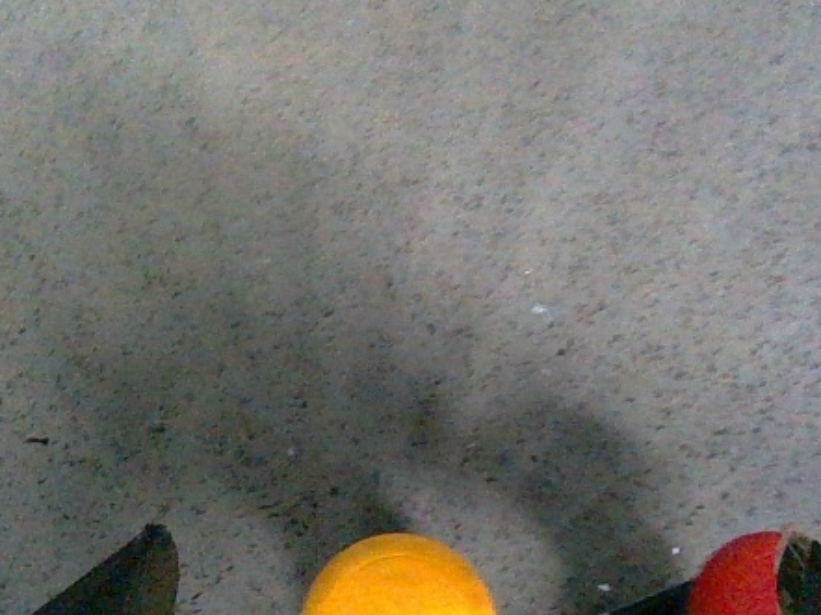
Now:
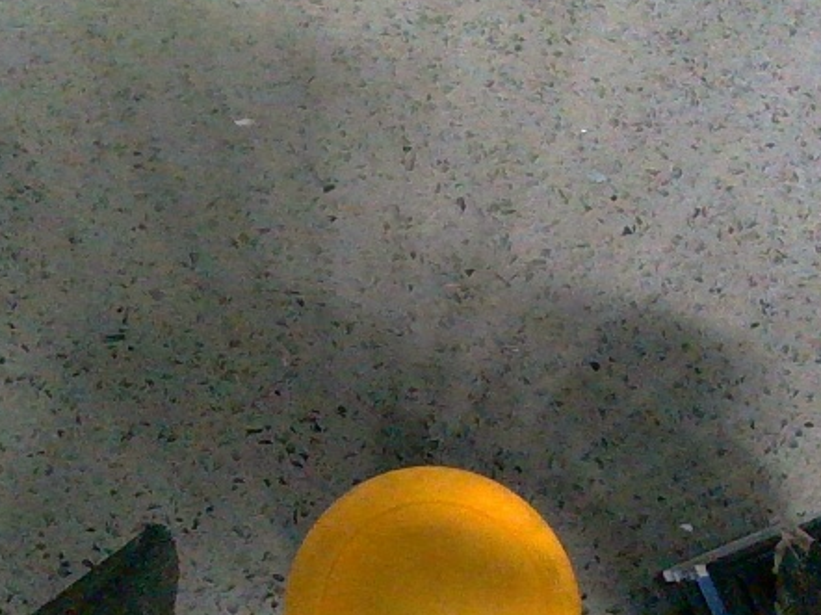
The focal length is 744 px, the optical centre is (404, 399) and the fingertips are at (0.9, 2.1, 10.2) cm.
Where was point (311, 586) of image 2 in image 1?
[316, 611]
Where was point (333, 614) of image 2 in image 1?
out of view
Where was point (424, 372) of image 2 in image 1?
[399, 462]
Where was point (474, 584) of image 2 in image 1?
[426, 614]
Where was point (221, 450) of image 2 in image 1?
[240, 521]
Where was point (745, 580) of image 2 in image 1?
out of view
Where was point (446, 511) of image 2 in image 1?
[412, 562]
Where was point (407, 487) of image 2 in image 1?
[384, 546]
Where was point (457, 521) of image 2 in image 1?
[419, 568]
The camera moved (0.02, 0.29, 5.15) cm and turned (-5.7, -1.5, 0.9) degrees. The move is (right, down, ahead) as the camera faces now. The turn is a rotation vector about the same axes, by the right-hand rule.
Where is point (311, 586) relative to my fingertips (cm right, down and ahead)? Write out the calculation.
Match in image 1: (316, 611)
Lens distortion: small
Corrected for the turn = (316, 611) rotated by (5.7, 1.5, -0.9) degrees = (340, 534)
Disparity in y = 534 − 586 = -52 px
Pixels from centre = 534 − 399 = 135 px
Depth = (focal length × move down − pixels from centre × move ahead) / disparity = (744 × 0.29 − 135 × 5.15) / (-52) = (215.76 − 695.25) / (-52) = -479.49 / (-52) = 9.2 cm
Right of the camera = (x − centre x) × depth / focal length = (311 − 404) × 9.2 / 744 = -1.1 cm
Down from the camera = (y − centre y) × depth / focal length = (586 − 399) × 9.2 / 744 = 2.3 cm
Offset = (right, down, depth) − fingertips = (-1.1, 2.3, 9.2) − (0.9, 2.1, 10.2) = (-2.0, 0.2, -1.0) cm
Is that point where the fingertips would close? maybe
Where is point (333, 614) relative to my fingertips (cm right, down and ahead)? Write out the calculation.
Match in image 1: out of view, so can't triangulate
Depth ≈ 9.1 cm
Right of the camera = (x − centre x) × depth / focal length = (333 − 404) × 9.1 / 744 = -0.9 cm
Down from the camera = (y − centre y) × depth / focal length = (614 − 399) × 9.1 / 744 = 2.6 cm
Offset = (right, down, depth) − fingertips = (-0.9, 2.6, 9.1) − (0.9, 2.1, 10.2) = (-1.8, 0.5, -1.1) cm
Is that point where the fingertips would close? yes
